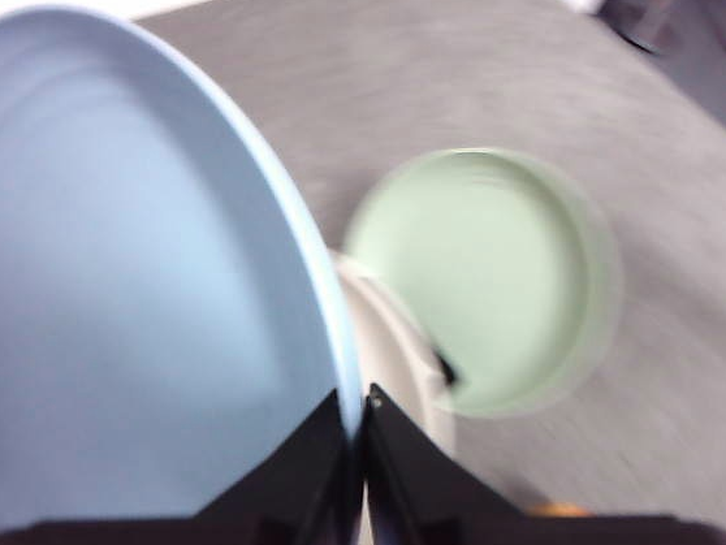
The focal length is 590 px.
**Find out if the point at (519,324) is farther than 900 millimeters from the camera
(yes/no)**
no

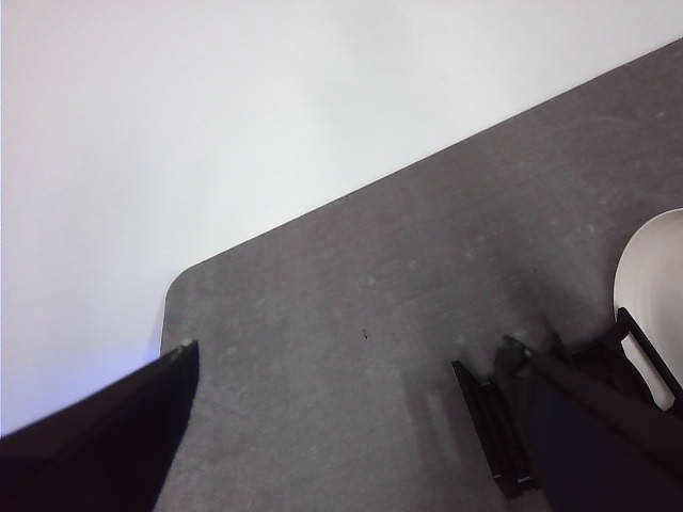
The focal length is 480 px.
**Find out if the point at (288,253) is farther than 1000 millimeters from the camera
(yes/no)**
no

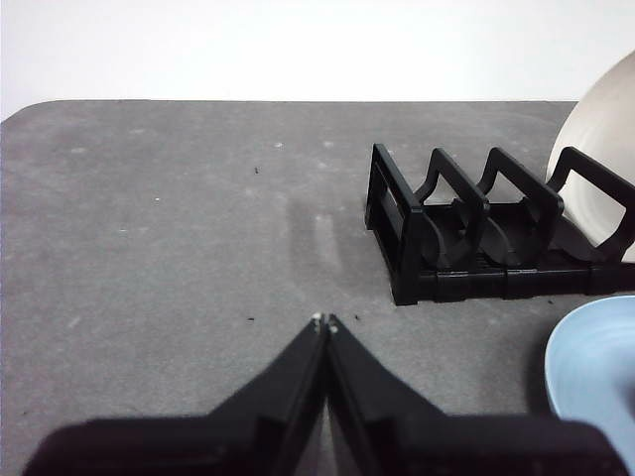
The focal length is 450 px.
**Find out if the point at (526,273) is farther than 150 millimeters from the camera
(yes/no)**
yes

